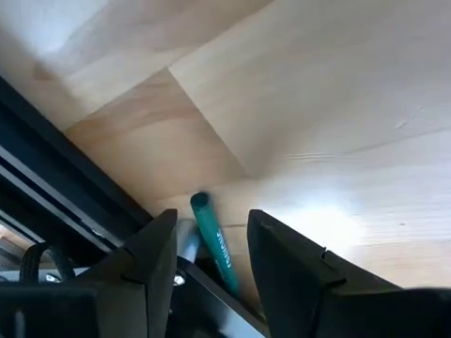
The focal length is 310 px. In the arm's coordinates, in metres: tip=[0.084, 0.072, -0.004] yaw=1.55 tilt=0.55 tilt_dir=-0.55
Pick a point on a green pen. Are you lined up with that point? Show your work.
Green pen: pixel (212, 246)
Spot straight below the gripper: (220, 208)
Offset right in the picture ≈ -0.001 m
Offset up in the picture ≈ -0.021 m
Picture right, in the arm's axes = (cos(yaw), sin(yaw)) = (cos(1.55), sin(1.55)) = (0.021, 1.000)
Picture up, in the arm's axes = (-sin(yaw), cos(yaw)) = (-1.000, 0.021)
Move = offset right × picture right + offset up × picture up = -0.001 × (0.021, 1.000) + (-0.021) × (-1.000, 0.021) = (0.021, -0.001) m
New position = tip + move = (0.084, 0.072) + (0.021, -0.001) = (0.105, 0.071) m
Length of the move = √(0.021² + (-0.001)²) = 0.021 m
Lined up (within 0.02 m)? 0.021 ≥ 0.02, so no
